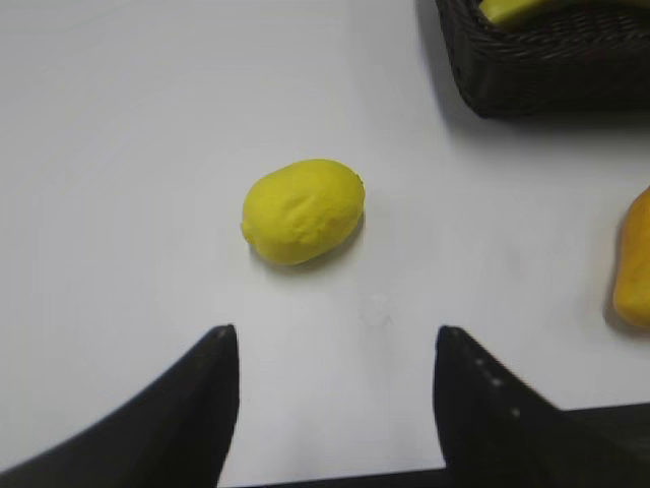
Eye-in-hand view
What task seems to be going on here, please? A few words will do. Probably picking up fruit-like items.
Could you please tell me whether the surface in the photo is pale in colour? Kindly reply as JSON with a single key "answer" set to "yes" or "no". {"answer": "yes"}
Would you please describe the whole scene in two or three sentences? A yellow, lemon-like object lies on a white tabletop, with two dark gripper fingers reaching in from the bottom of the view. At the upper right is part of a dark, woven-looking container with something yellow in it. An orange-yellow, rounded object is partly visible at the right edge.
Which is nearest the camera out of the rounded pale yellow fruit located at (303, 210) and the spot at (231, 215)? Reply in plain English. The rounded pale yellow fruit located at (303, 210), by the look of it.
